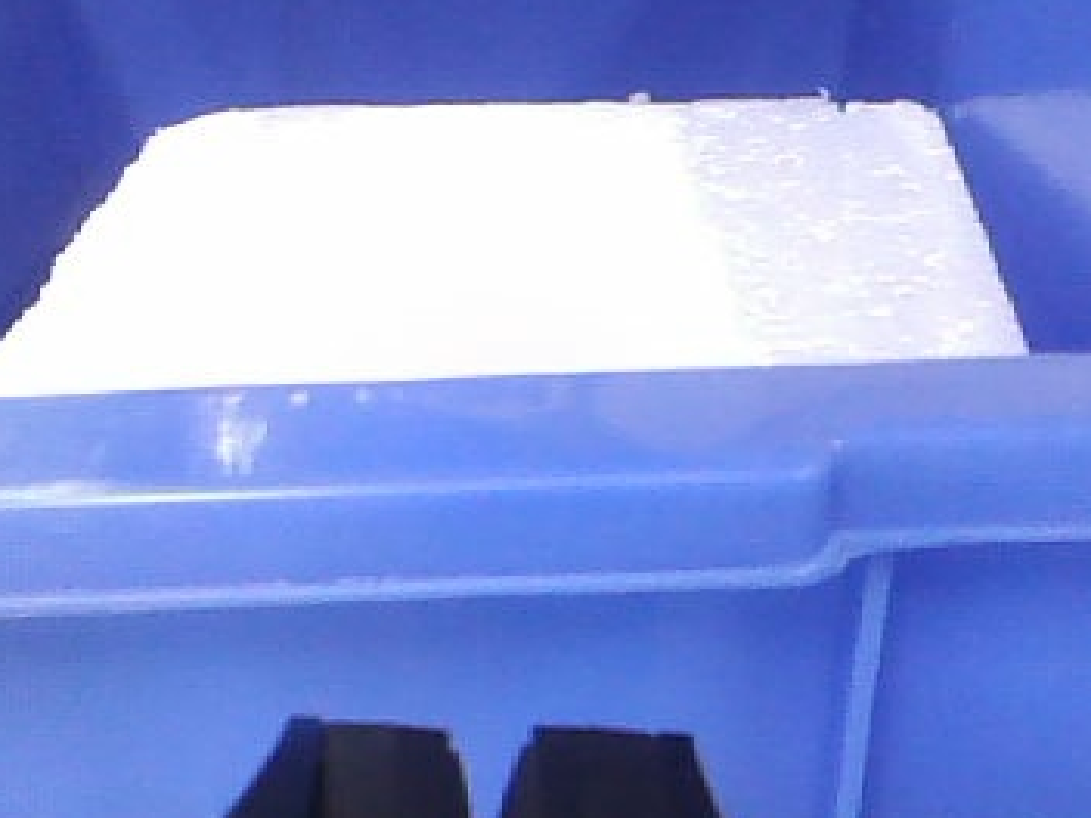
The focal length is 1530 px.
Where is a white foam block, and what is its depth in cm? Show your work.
Position in the image: (342, 240)
Opposite edges: (64, 255), (978, 218)
Apparent span = sqrt((978 - 64)**2 + (255 - 218)**2) = 915 px
Physical span ~ 26.2 cm
Distance = focal length * physical span / apparent span = 1530 * 26.2 / 915 = 43.8 cm
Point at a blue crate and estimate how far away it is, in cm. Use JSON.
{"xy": [1058, 655], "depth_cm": 19.9}
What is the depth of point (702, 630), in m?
0.19
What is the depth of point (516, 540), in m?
0.16
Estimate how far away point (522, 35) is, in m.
0.57
